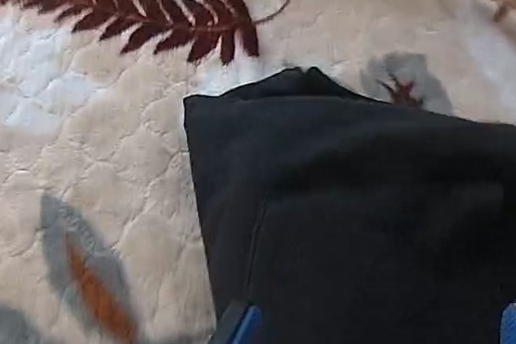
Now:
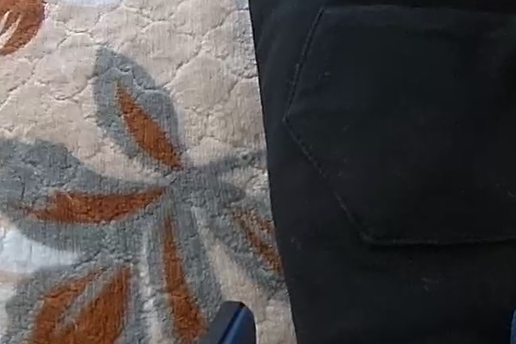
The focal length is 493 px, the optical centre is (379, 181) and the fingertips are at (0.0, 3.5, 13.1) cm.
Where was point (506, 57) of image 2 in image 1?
[451, 234]
